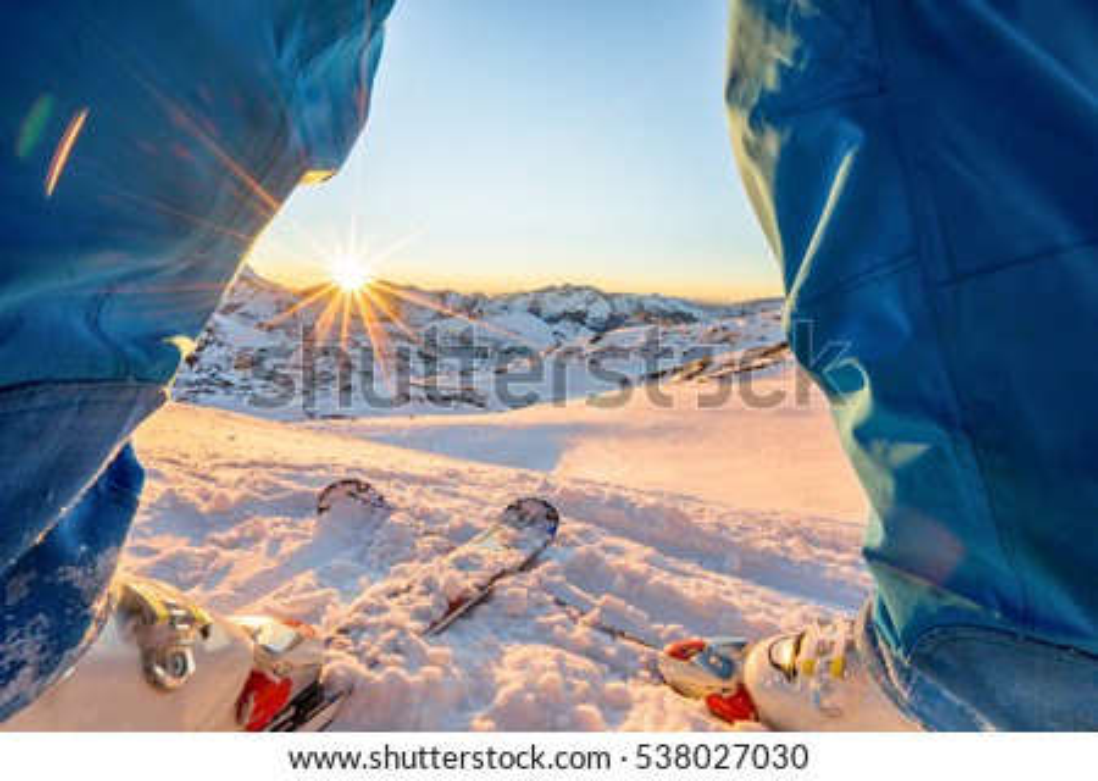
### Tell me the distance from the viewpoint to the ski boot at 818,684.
Approximately 73.9 cm.

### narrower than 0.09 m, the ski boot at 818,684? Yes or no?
no

